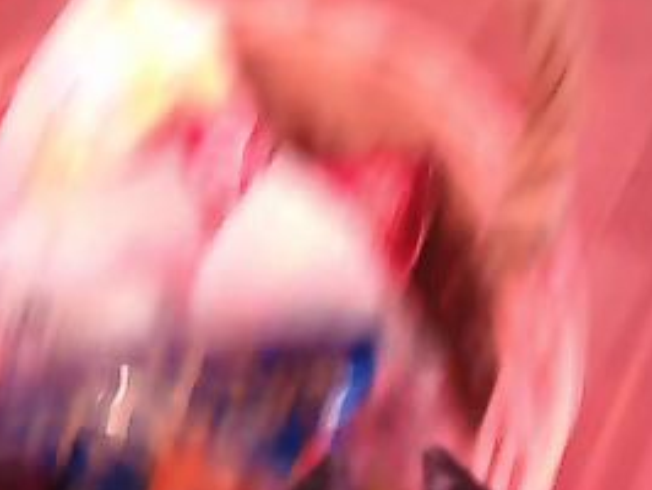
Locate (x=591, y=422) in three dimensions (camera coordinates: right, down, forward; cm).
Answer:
(8.7, 5.8, 36.0)

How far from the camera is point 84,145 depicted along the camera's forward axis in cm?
29.0

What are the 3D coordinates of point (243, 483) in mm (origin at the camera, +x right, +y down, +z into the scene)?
(-17, 51, 237)

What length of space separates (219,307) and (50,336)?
0.040m

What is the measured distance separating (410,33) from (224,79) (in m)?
0.174

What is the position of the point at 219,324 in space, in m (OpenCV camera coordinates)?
(-0.025, 0.018, 0.257)

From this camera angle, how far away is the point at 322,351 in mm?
255

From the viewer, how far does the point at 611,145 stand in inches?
16.98

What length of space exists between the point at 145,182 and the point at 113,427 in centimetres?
6.6

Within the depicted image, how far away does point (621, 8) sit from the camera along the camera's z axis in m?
0.479

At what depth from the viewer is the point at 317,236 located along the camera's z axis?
0.268 meters

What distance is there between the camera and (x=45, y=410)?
25.1 centimetres

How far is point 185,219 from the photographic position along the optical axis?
0.276 m

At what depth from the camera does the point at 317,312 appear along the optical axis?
25.9cm

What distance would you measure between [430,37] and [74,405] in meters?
0.276

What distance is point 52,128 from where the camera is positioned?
0.294m

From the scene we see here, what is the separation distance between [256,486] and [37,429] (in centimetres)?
5.3
